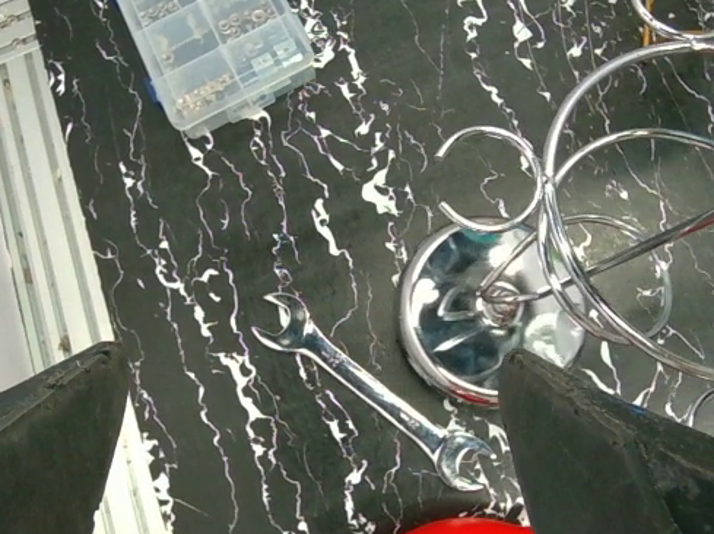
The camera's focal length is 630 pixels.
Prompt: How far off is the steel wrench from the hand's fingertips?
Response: About 37.4 cm

